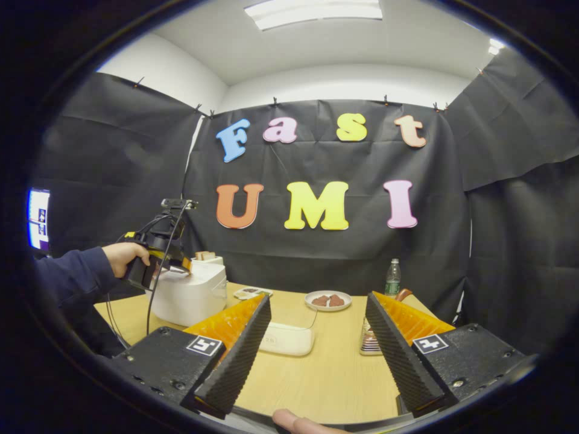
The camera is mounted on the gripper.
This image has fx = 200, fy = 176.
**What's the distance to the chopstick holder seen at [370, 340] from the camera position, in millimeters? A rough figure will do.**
317mm

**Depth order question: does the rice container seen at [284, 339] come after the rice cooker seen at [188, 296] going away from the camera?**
No

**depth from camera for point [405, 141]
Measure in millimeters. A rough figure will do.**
959mm

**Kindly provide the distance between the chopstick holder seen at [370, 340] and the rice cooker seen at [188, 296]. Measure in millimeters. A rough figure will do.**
463mm

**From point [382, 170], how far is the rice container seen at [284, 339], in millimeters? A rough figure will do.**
1035mm

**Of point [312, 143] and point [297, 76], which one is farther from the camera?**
Point [297, 76]

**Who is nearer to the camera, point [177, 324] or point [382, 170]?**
Point [177, 324]

